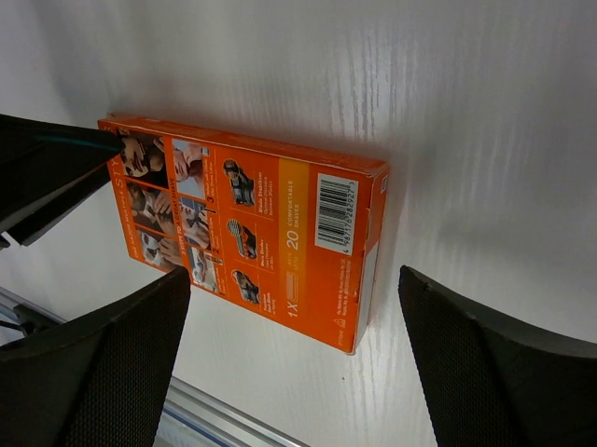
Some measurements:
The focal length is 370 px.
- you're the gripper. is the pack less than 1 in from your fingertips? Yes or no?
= no
